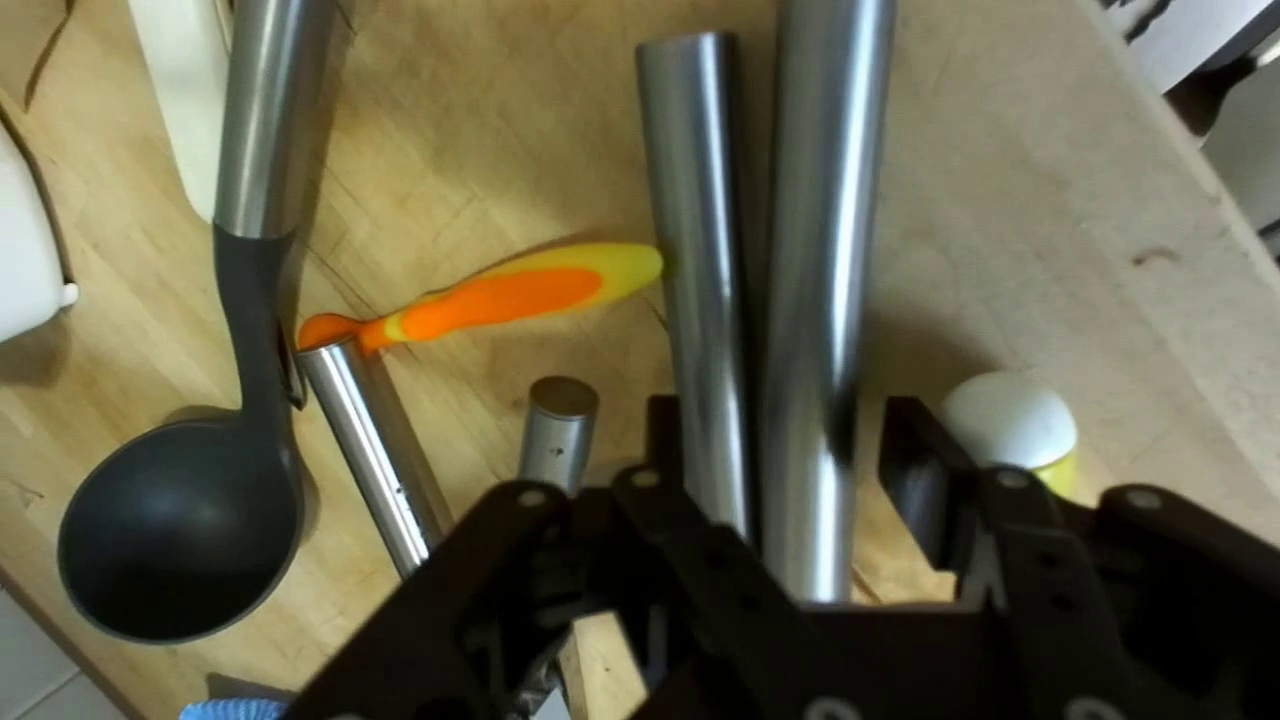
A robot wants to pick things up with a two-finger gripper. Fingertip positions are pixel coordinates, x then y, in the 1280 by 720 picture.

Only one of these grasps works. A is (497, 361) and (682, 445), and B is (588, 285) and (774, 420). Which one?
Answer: A

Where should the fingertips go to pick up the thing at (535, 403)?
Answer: [[526, 380], [652, 431]]

